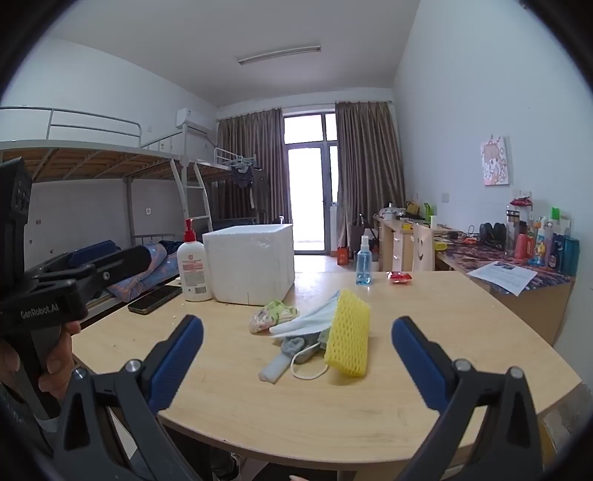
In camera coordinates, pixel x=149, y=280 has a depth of 1.44 m.
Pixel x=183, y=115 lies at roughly 2.74 m from the camera.
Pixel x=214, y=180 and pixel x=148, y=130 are 1.52 m apart.
